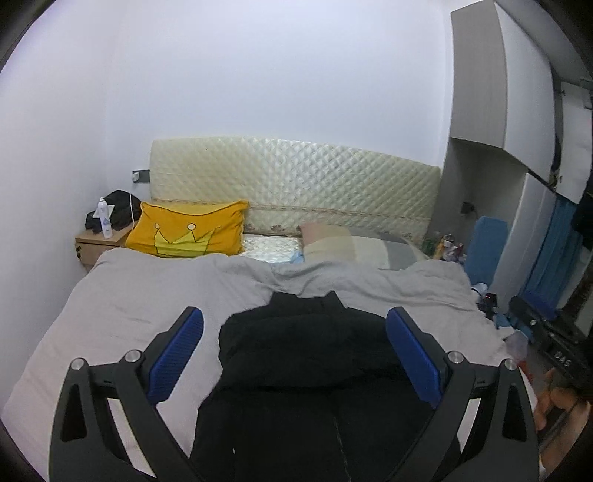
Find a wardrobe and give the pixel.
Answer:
(519, 93)

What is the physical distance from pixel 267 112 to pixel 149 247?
0.902 metres

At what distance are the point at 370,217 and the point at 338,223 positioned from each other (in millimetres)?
186

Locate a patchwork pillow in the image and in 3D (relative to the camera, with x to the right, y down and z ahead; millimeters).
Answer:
(356, 245), at (288, 8, 1029)

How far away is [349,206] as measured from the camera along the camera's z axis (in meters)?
1.215

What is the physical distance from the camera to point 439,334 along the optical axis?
2.068 ft

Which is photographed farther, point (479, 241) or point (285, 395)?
point (479, 241)

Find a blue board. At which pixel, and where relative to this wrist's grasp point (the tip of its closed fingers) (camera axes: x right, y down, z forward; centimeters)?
(486, 245), offset (105.6, -2.5, 79.0)

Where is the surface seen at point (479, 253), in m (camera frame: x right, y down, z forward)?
(1.003, 0.052, 0.933)

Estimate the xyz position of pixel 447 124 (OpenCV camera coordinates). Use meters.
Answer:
(0.975, -0.752, 1.052)

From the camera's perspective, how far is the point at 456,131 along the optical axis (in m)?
0.996

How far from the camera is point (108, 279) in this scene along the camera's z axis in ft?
2.166

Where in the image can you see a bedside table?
(100, 245)

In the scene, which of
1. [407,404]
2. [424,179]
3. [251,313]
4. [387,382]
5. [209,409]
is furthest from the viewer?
[424,179]

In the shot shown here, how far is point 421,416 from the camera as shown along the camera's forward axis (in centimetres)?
35.0

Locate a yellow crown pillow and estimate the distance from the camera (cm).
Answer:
[189,234], 98.2 cm

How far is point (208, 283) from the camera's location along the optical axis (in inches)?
27.73

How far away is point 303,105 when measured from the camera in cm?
105.5

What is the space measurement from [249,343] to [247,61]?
4.261 feet

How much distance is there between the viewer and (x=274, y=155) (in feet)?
3.599

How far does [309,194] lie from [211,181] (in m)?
0.529

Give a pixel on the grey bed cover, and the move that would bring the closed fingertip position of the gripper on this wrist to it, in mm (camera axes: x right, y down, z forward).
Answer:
[148,293], offset (-494, 135, 518)

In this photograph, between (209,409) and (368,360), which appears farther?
(368,360)
